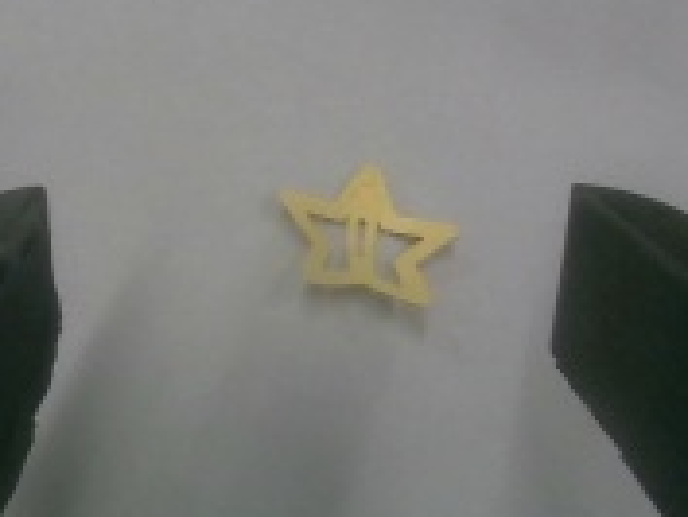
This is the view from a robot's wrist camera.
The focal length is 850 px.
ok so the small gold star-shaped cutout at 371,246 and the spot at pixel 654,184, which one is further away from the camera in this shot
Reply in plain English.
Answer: Between the small gold star-shaped cutout at 371,246 and the spot at pixel 654,184, the more distant from the lens is the spot at pixel 654,184.
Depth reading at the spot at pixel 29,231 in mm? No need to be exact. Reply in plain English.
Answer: The spot at pixel 29,231 has a depth from the camera of 86 mm.
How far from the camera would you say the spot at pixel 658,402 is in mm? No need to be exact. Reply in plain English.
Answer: The spot at pixel 658,402 appears at a camera distance of 86 mm.
